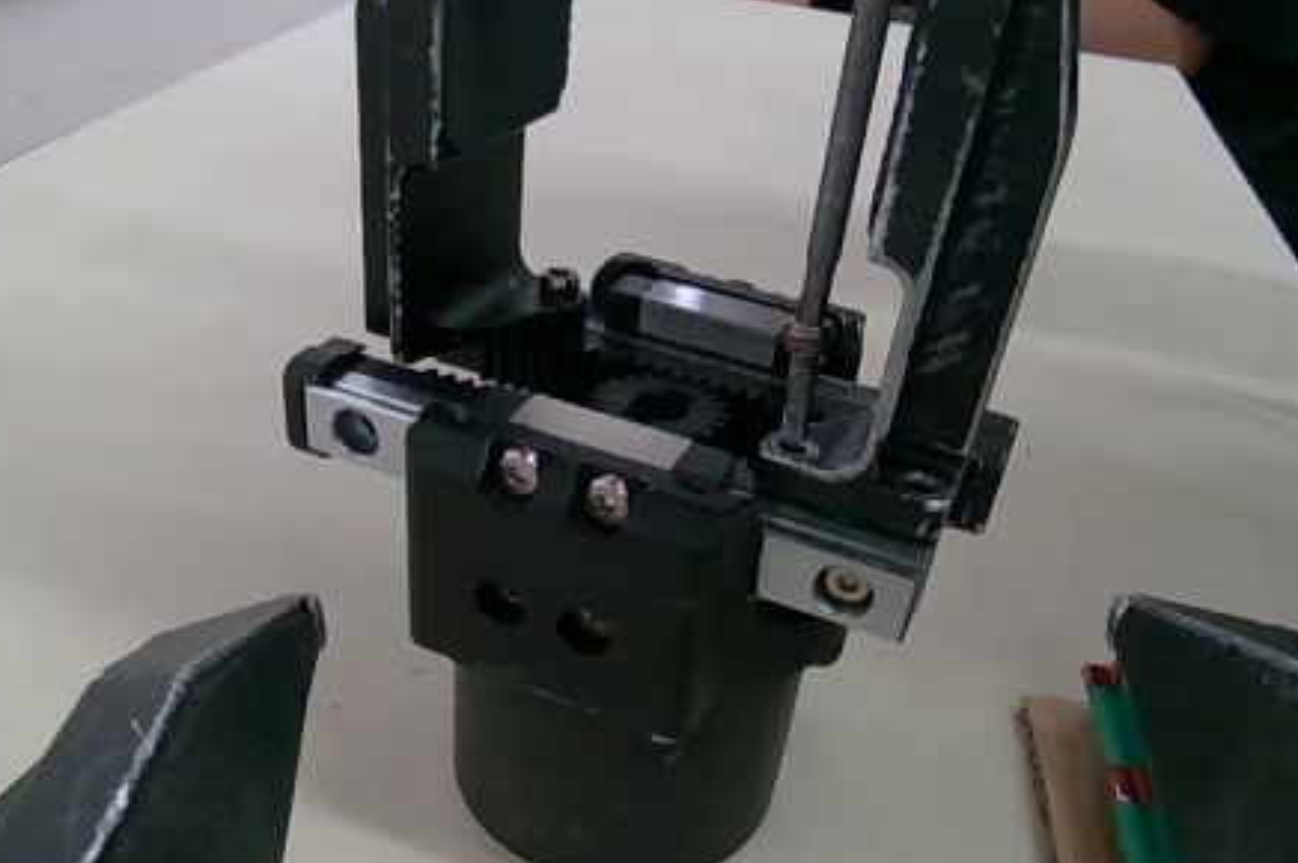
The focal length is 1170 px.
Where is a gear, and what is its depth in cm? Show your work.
Pixel: (671, 403)
Opposite edges: (605, 384), (724, 420)
Apparent span = sqrt((724 - 605)**2 + (420 - 384)**2) = 124 px
Physical span ~ 1.6 cm
Distance = focal length * physical span / apparent span = 1170 * 1.6 / 124 = 15.1 cm
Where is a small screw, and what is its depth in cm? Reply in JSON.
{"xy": [605, 492], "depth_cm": 11.8}
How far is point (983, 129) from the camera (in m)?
0.101
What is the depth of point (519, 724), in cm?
14.7
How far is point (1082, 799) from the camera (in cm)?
17.5
